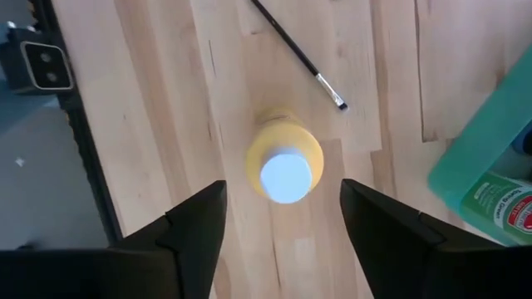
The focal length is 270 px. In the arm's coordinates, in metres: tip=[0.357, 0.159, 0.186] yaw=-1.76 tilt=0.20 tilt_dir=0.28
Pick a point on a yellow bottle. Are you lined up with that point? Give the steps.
Yellow bottle: at (285, 169)
Where the gripper would land: (291, 174)
Gap right in the image ≈ -0.004 m
Gap up in the image ≈ 0.002 m
Image right, in the arm's axes = (cos(yaw), sin(yaw)) = (cos(-1.76), sin(-1.76)) = (-0.188, -0.982)
Image up, in the arm's axes = (-sin(yaw), cos(yaw)) = (0.982, -0.188)
Move = gap right × image right + gap up × image up = -0.004 × (-0.188, -0.982) + 0.002 × (0.982, -0.188) = (0.003, 0.004) m
New position = tip + move = (0.357, 0.159) + (0.003, 0.004) = (0.360, 0.163) m
Length of the move = √(0.003² + 0.004²) = 0.005 m
Lined up (within 0.02 m)? 0.005 < 0.02, so yes
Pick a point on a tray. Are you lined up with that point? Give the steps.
Tray: at (476, 151)
Where the gripper would land: (291, 174)
Gap right in the image ≈ 0.175 m
Gap up in the image ≈ -0.011 m, ignoring height (the point only appears above the landing spot because of the viewpoint)
Image right, in the arm's axes = (cos(yaw), sin(yaw)) = (cos(-1.76), sin(-1.76)) = (-0.188, -0.982)
Image up, in the arm's axes = (-sin(yaw), cos(yaw)) = (0.982, -0.188)
Move = gap right × image right + gap up × image up = 0.175 × (-0.188, -0.982) + (-0.011) × (0.982, -0.188) = (-0.044, -0.170) m
New position = tip + move = (0.357, 0.159) + (-0.044, -0.170) = (0.313, -0.011) m
Length of the move = √((-0.044)² + (-0.170)²) = 0.176 m
Lined up (within 0.02 m)? 0.176 ≥ 0.02, so no
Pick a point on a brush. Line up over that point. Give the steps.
Brush: at (299, 53)
Where the gripper would land: (291, 174)
Gap right in the image ≈ 0.007 m
Gap up in the image ≈ 0.082 m
Image right, in the arm's axes = (cos(yaw), sin(yaw)) = (cos(-1.76), sin(-1.76)) = (-0.188, -0.982)
Image up, in the arm's axes = (-sin(yaw), cos(yaw)) = (0.982, -0.188)
Move = gap right × image right + gap up × image up = 0.007 × (-0.188, -0.982) + 0.082 × (0.982, -0.188) = (0.079, -0.022) m
New position = tip + move = (0.357, 0.159) + (0.079, -0.022) = (0.436, 0.137) m
Length of the move = √(0.079² + (-0.022)²) = 0.082 m
Lined up before the move (within 0.02 m)? 0.082 ≥ 0.02, so no
